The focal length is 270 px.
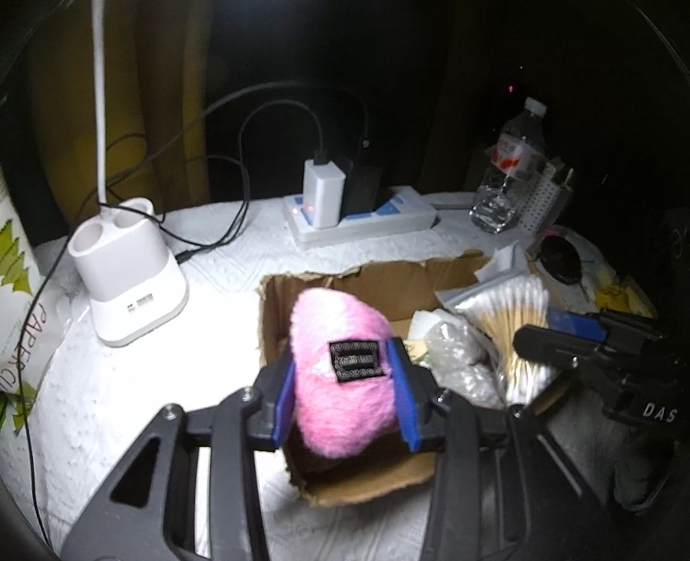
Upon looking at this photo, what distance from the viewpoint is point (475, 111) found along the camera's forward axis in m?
0.74

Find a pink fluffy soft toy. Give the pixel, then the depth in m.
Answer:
(341, 358), 0.090 m

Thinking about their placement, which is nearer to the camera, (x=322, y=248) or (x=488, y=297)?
(x=488, y=297)

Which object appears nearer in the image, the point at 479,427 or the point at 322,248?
the point at 479,427

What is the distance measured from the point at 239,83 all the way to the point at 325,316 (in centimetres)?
40.2

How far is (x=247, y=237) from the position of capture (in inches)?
10.84

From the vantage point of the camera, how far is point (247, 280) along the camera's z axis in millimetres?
237

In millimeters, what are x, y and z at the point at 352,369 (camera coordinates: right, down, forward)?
(3, 32, 90)

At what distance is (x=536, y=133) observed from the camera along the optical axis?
251 millimetres

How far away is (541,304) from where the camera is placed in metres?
0.12

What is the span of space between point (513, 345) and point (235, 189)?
477 millimetres

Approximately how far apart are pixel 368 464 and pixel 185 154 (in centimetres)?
45.3

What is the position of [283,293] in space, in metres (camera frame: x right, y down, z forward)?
(-0.038, 0.010, 0.166)

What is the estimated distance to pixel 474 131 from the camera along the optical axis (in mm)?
828

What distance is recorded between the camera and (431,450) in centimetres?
6.5

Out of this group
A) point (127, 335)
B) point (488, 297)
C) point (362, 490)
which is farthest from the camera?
point (127, 335)

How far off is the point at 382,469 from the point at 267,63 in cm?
50.2

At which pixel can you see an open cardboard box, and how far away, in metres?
(371, 483), 0.098 metres

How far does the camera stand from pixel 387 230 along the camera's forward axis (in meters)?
0.31
